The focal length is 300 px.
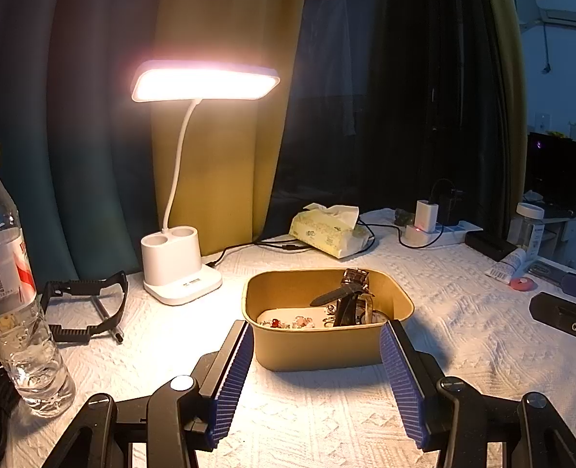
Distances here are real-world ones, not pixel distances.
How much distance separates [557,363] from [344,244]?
1.222 ft

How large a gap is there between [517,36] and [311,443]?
132.8 centimetres

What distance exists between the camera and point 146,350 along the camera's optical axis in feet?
0.901

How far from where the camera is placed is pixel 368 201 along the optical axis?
2.705ft

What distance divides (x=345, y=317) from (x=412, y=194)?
2.800 ft

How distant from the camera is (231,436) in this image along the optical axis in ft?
0.612

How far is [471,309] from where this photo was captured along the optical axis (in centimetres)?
34.0

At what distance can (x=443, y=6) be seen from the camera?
85.8 cm

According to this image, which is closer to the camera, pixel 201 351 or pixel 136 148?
pixel 201 351

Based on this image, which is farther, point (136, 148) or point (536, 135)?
point (536, 135)

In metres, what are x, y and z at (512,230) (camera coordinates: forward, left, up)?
(0.506, -0.475, 0.013)

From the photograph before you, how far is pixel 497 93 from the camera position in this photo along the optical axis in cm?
81.3

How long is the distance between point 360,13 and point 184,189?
2.782 feet

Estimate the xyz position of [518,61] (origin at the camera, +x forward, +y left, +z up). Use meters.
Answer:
(0.712, -0.821, 0.657)

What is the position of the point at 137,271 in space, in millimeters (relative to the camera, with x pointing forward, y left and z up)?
(447, 250, -58)

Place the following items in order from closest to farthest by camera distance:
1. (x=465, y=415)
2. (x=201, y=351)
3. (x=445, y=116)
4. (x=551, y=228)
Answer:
(x=465, y=415) → (x=201, y=351) → (x=445, y=116) → (x=551, y=228)

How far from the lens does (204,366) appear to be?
8.2 cm

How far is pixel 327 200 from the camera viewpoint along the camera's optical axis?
2.384 feet

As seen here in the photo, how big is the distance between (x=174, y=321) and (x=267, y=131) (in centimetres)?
33.6

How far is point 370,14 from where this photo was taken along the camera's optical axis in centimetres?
80.9

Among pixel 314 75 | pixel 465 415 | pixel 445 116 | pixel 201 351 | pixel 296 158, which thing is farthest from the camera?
pixel 445 116

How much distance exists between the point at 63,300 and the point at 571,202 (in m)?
2.116

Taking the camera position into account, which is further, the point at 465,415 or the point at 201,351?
the point at 201,351
